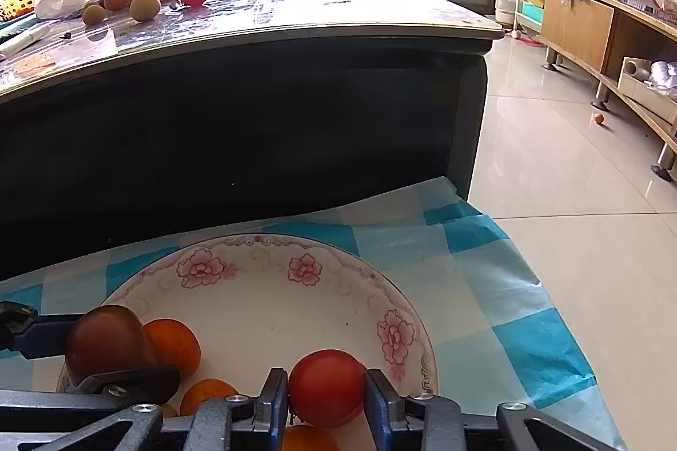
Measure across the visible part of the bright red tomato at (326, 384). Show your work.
Physical size ≈ 2.6 cm
Endpoints: (324, 427), (328, 349)
Size in the image = √((328 - 324)² + (427 - 349)²) = 78 px
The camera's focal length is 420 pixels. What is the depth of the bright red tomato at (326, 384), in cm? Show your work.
Depth = focal length × physical size / size in the image = 420 × 2.6 / 78 = 14.0 cm
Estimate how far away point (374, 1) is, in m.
0.26
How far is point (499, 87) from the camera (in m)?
1.24
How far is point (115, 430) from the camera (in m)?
0.08
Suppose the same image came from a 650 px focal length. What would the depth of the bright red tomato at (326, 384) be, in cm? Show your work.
Depth = focal length × physical size / size in the image = 650 × 2.6 / 78 = 21.7 cm
